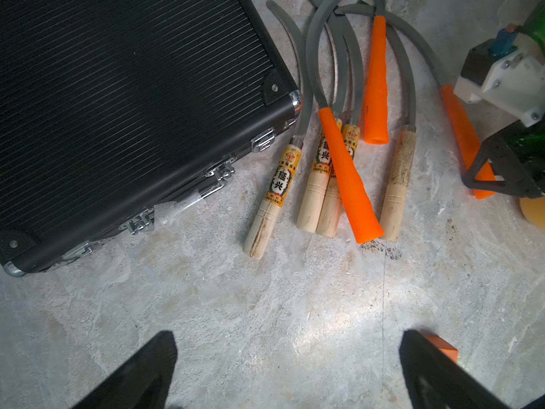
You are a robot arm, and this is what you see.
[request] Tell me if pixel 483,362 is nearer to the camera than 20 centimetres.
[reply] No
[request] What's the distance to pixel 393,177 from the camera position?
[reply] The camera is separated from pixel 393,177 by 0.267 metres.
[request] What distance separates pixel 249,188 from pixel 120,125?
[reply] Pixel 249,188 and pixel 120,125 are 0.133 metres apart.
